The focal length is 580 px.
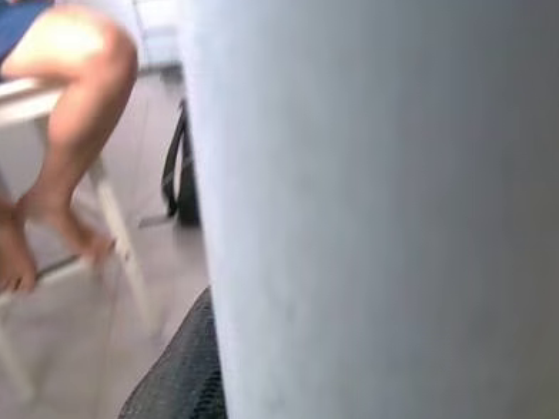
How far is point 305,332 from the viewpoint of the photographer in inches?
2.31

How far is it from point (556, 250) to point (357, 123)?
0.022 meters

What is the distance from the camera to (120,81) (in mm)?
1095

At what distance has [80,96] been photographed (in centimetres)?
108.5

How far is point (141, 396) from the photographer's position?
0.066 m

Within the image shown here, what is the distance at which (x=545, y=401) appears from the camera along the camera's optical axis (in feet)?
0.192

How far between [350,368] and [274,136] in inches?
0.97

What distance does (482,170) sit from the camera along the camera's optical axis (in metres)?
0.050

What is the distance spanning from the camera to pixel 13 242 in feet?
4.019

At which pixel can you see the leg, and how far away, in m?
(444, 193), 0.051 m

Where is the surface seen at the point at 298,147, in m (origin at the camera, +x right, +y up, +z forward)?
(0.002, 0.006, 0.054)

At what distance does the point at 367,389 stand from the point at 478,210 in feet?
0.072

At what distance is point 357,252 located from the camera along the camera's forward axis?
0.179ft

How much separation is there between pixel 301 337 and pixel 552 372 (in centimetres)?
2.6

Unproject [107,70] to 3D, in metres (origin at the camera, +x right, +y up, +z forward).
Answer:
(-0.310, 0.252, 1.073)
